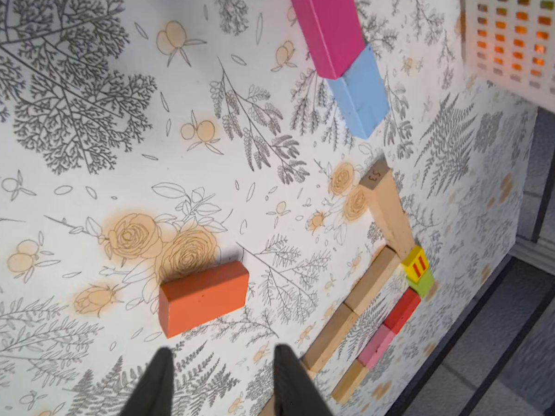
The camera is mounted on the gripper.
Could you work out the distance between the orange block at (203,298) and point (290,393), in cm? approximately 12.7 centimetres
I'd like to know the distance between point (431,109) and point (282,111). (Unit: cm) approximately 18.6 centimetres
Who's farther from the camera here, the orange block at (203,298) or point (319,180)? point (319,180)
